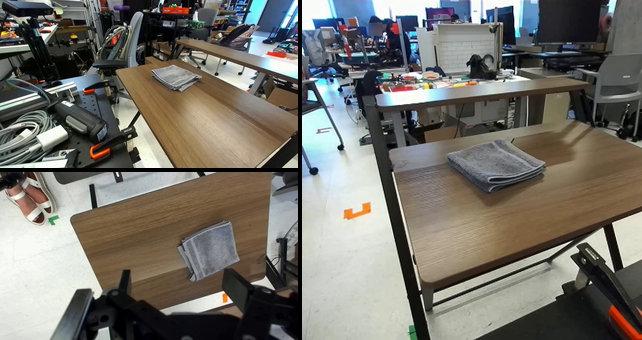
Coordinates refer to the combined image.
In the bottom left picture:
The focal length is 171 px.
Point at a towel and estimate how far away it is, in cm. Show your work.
Location: (213, 247)
Endpoints: (184, 261), (235, 241)
Size in pixels = sqrt((235 - 184)**2 + (261 - 241)**2) = 55 px
True size ~ 19.0 cm
Depth = focal length * true size / size in pixels = 171 * 19.0 / 55 = 59.1 cm
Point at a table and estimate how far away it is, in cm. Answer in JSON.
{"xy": [139, 235], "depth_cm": 56.7}
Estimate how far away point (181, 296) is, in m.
0.709
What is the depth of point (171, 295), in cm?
70.2
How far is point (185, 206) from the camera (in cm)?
54.5
